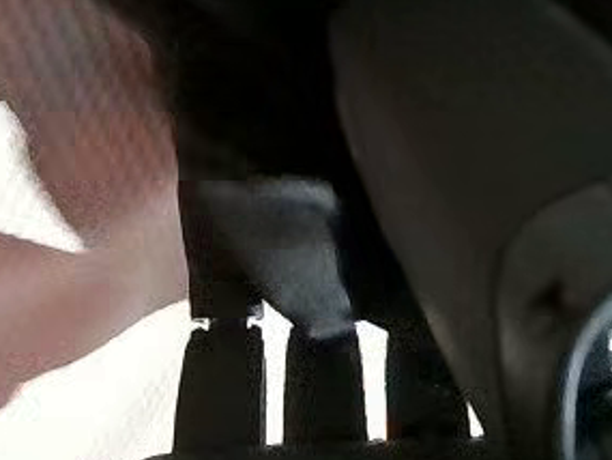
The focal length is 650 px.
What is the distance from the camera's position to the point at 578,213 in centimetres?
4.8

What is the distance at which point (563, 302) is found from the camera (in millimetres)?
47

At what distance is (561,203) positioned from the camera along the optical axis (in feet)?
0.16

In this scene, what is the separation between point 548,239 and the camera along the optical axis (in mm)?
49
